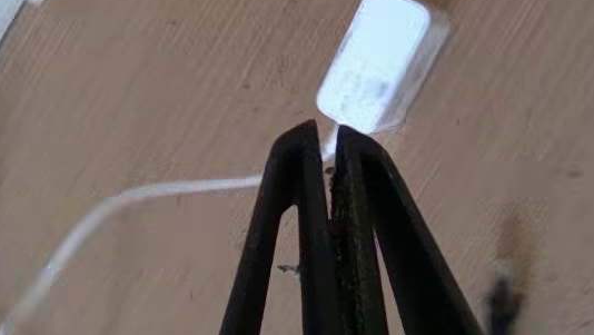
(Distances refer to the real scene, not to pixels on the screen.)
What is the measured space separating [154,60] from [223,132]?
5.6 cm

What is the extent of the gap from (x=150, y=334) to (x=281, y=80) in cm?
13.9

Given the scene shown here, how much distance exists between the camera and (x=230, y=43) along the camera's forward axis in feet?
1.192

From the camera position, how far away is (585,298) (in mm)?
306

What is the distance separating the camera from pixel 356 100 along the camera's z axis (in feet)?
0.985

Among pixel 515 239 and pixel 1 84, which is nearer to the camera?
pixel 515 239

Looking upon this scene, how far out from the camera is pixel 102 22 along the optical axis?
0.383 metres

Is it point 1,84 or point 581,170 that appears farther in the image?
point 1,84

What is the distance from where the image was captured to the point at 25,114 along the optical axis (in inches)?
15.13

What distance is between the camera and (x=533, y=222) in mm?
316

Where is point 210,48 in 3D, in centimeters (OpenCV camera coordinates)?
(-4.4, -6.0, 36.6)

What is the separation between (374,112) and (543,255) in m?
0.096

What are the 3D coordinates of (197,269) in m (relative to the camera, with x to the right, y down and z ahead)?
(-0.049, 0.050, 0.348)

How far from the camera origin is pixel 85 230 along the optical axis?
0.365 meters

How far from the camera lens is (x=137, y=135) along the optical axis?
1.204 ft

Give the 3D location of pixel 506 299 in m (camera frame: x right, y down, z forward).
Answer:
(0.090, 0.057, 0.313)

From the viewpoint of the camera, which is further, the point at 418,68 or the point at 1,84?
the point at 1,84

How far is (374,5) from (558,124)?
0.099 metres

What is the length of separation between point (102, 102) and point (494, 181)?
20.0 cm

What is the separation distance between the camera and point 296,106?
1.149ft

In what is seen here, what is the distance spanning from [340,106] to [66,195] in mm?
159
